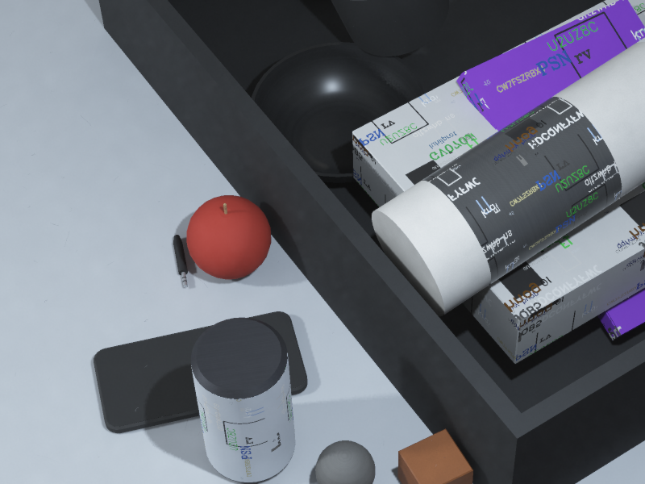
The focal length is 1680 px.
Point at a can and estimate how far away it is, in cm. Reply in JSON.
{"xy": [244, 398], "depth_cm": 112.0}
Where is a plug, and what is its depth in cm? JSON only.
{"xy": [181, 259], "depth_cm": 133.1}
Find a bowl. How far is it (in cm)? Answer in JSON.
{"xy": [333, 101], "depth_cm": 142.7}
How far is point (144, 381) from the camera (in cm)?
126.1
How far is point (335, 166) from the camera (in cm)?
138.5
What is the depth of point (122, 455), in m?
1.232
